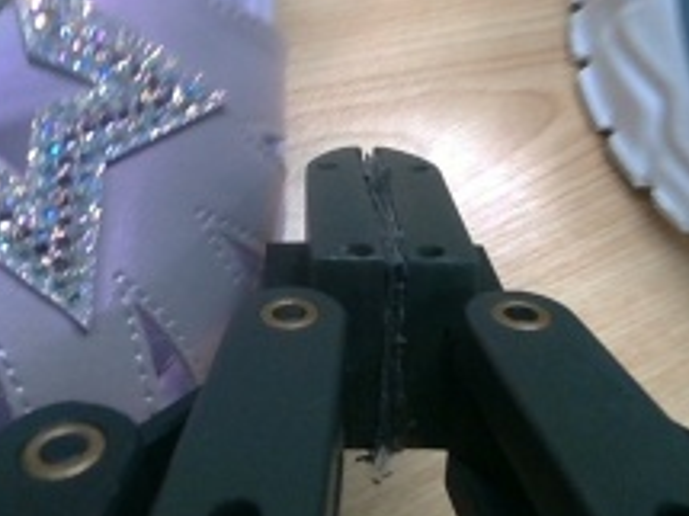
Point [325, 357] has a depth from the camera of 6.9 cm.
The distance from the camera to point [434, 142] is 14.5 cm.
The range from the camera to point [562, 277] is 14.0 cm.
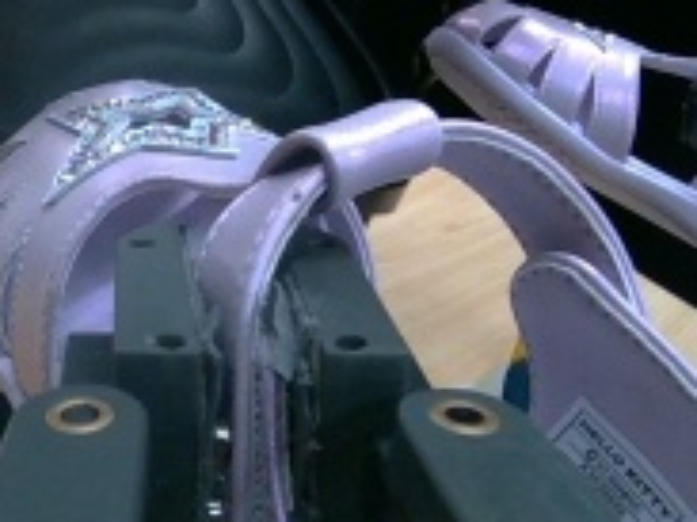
Point [561, 100] has a depth from the camera of 32.1 cm.
The distance from the camera to point [234, 276] is 9.3 cm.
The range from the camera to point [500, 70] is 32.6 cm.
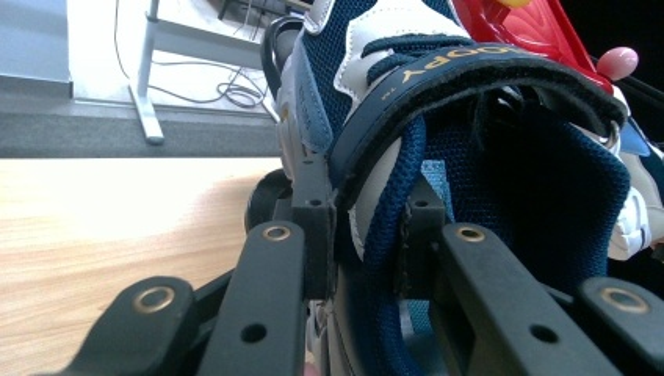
Point [39, 107] has a depth from the camera of 129.8 cm.
The distance from the camera to point [35, 57] is 125.4 cm.
The range from the camera to point [608, 113] is 9.4 cm.
